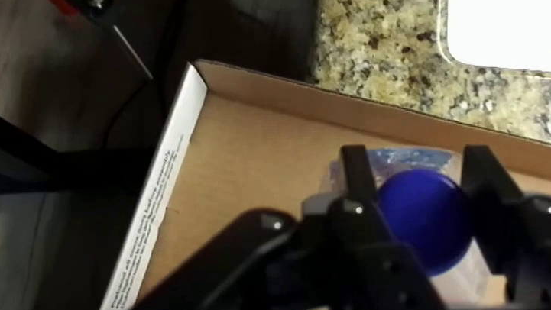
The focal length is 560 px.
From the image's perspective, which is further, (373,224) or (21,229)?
(21,229)

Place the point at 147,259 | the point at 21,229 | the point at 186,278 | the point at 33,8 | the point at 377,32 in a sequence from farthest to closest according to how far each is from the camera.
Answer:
the point at 33,8
the point at 21,229
the point at 377,32
the point at 147,259
the point at 186,278

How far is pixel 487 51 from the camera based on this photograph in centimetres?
54.6

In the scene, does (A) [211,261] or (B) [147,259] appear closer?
(A) [211,261]

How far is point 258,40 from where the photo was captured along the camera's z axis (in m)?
1.313

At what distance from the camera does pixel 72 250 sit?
1.210 meters

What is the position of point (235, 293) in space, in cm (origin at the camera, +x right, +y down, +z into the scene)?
(-0.7, 2.5, 10.1)

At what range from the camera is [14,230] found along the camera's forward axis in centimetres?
122.6

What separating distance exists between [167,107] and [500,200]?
1183 mm

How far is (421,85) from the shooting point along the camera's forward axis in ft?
1.232

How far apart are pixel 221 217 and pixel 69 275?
953mm

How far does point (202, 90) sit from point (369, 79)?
11.2cm

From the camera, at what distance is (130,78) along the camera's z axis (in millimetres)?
1299

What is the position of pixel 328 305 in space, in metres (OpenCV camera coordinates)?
(0.012, 0.033, 0.126)

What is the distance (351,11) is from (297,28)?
0.946m

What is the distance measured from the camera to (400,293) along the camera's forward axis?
9.1 cm

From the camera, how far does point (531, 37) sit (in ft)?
1.806

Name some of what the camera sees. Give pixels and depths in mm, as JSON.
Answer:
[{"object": "cardboard tray", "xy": [254, 140], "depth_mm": 361}]
